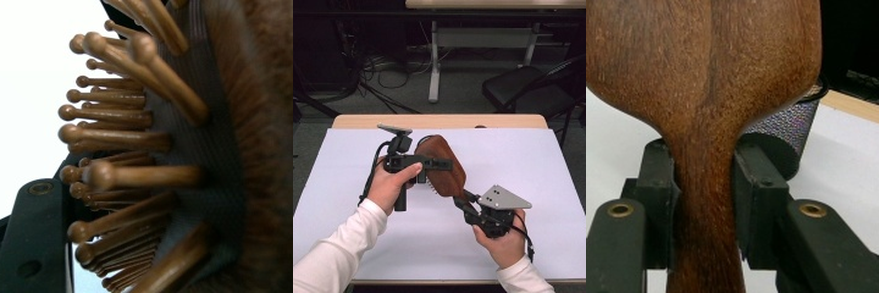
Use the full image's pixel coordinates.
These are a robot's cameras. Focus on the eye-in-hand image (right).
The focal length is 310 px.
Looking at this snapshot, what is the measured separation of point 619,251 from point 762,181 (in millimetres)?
36

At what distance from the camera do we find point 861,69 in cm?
189.9

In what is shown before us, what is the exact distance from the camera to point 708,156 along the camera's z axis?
7.9 cm

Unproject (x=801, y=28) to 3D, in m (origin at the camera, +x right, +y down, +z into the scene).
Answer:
(0.016, -0.029, 0.079)

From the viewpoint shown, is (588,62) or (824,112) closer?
(588,62)

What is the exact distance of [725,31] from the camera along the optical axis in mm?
76

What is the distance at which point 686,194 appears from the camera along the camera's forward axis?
3.21 inches

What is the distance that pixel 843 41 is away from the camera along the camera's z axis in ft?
5.459

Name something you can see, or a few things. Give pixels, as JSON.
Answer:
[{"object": "dark mesh cup", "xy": [783, 126]}]

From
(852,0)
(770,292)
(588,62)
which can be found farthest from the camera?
(852,0)

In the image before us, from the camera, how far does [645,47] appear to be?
0.072m

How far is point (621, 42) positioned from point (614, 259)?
50 millimetres

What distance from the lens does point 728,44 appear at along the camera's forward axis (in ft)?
0.248

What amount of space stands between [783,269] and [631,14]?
7.0cm

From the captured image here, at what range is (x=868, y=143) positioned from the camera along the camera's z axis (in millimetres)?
394

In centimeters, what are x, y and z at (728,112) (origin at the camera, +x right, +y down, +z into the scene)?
(-0.1, -0.8, 7.6)

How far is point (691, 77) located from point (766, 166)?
30mm

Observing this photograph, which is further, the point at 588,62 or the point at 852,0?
the point at 852,0
